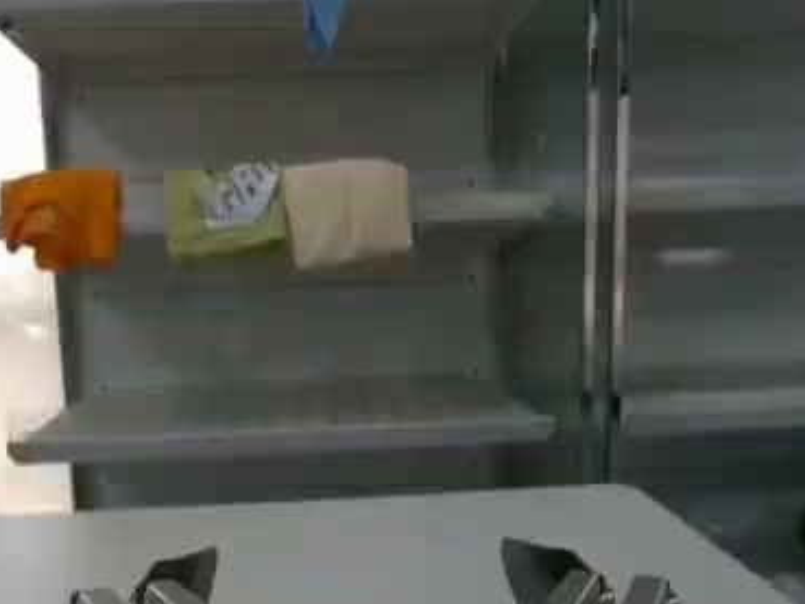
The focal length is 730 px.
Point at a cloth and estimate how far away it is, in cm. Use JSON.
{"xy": [59, 206], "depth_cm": 110.8}
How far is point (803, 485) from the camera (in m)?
1.572
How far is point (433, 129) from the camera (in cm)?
149.5
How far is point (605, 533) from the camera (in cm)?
55.9
